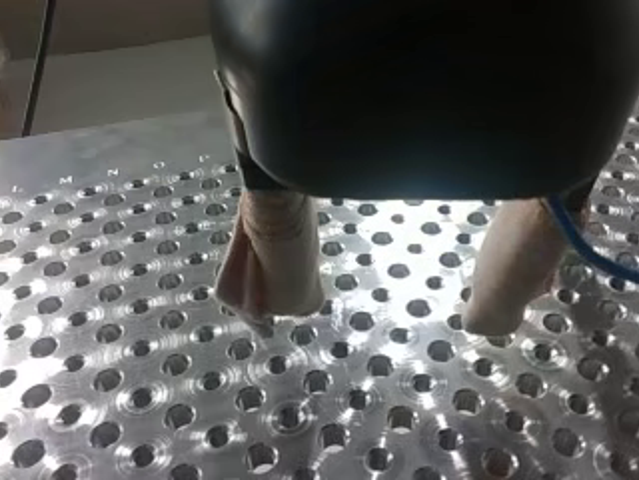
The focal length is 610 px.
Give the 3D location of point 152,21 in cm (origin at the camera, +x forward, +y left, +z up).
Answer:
(233.7, 61.3, 80.8)

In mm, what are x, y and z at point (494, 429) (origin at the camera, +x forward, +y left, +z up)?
(163, -48, -52)

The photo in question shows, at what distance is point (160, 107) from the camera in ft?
6.26

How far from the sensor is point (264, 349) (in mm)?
193

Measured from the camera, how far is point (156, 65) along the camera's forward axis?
2.16 metres

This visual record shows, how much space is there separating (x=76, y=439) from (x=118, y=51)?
92.59 inches

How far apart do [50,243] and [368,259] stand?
12.4 centimetres

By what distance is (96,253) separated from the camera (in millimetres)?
237

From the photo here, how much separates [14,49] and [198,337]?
2.29 metres

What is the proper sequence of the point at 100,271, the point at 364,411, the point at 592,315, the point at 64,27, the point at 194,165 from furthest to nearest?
1. the point at 64,27
2. the point at 194,165
3. the point at 100,271
4. the point at 592,315
5. the point at 364,411

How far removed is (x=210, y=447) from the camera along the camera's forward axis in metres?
0.17

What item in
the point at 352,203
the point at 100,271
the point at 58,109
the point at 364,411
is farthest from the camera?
the point at 58,109

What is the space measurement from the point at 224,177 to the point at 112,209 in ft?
0.16

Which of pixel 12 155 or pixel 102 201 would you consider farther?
pixel 12 155

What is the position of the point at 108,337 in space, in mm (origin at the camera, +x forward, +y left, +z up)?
(204, 68, -32)

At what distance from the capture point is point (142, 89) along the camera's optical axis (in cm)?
201.7

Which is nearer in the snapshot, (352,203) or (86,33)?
(352,203)

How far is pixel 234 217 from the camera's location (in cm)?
25.0

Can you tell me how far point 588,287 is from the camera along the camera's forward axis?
20.3cm

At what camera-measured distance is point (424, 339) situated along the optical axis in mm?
190

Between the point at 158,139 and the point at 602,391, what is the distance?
0.751ft

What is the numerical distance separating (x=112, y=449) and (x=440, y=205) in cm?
14.9
